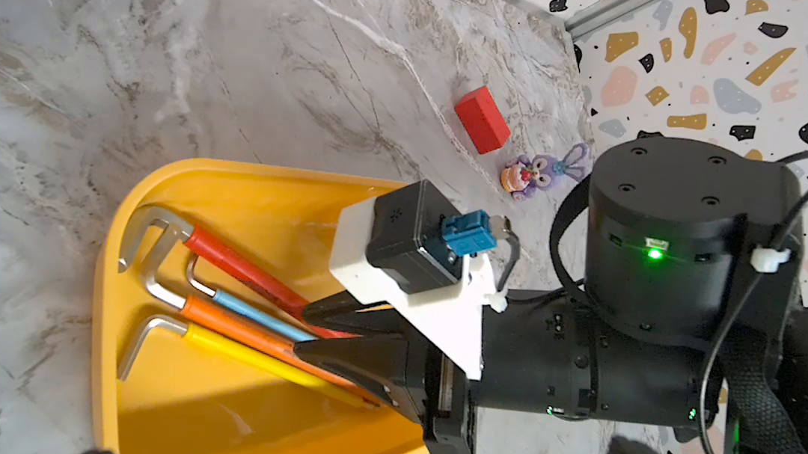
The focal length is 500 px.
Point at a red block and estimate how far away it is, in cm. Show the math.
Pixel: (485, 122)
Edge pixels: (469, 94), (498, 148)
Size in pixels = √((498 - 469)² + (148 - 94)²) = 61 px
Real size ≈ 6.0 cm
Depth = focal length × real size / size in pixels = 500 × 6.0 / 61 = 49.2 cm
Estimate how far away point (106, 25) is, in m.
0.300
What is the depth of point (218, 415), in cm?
29.1
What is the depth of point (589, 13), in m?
0.791
